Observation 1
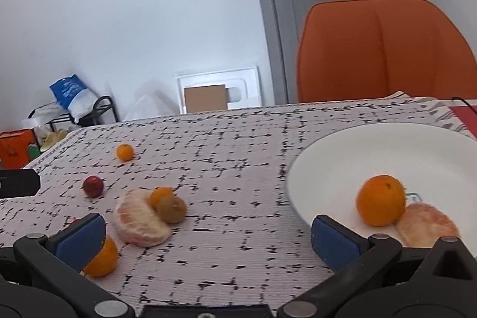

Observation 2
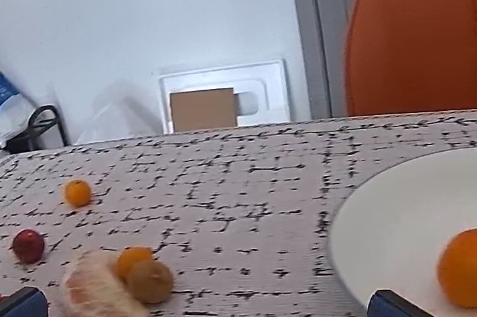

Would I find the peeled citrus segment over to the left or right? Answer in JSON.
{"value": "left"}
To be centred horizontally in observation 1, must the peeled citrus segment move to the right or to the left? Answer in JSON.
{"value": "right"}
